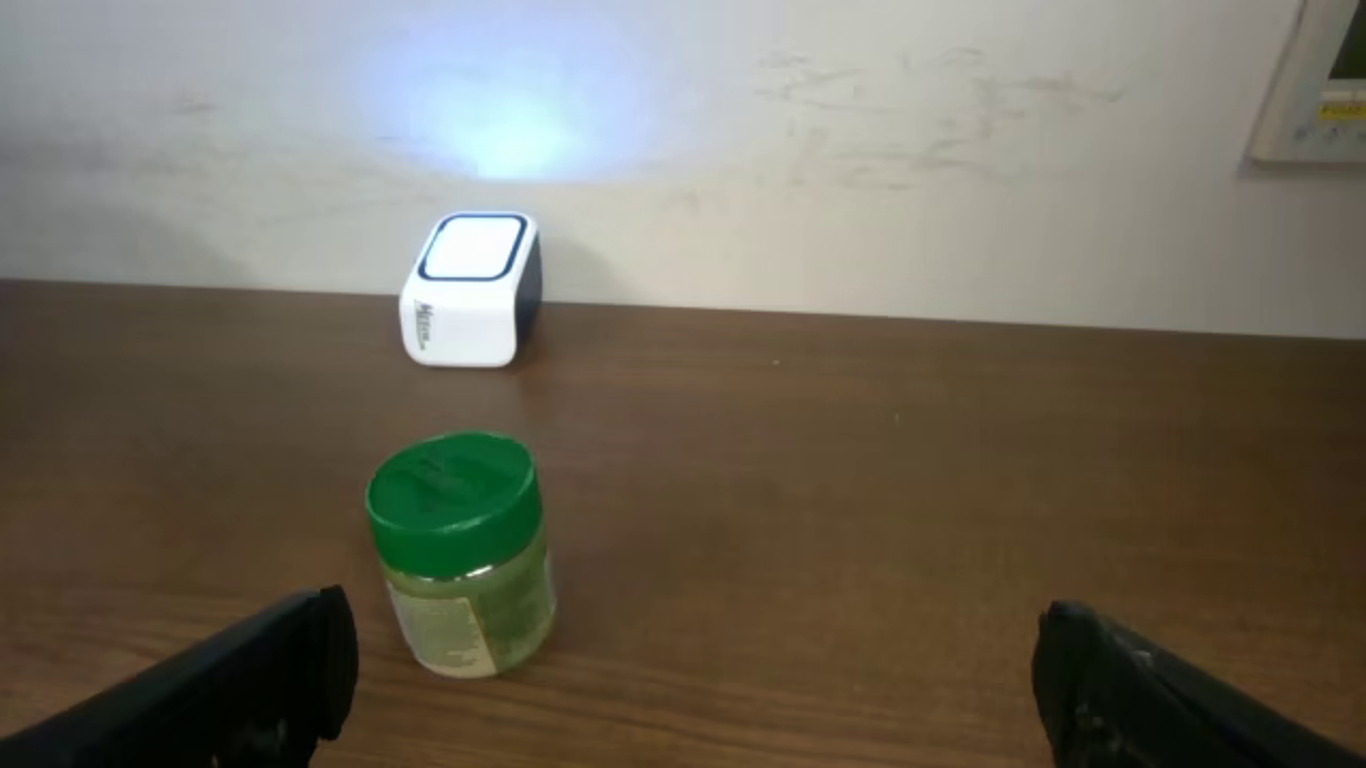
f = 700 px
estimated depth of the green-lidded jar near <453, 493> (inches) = 10
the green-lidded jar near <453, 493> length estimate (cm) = 10
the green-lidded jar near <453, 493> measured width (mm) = 60
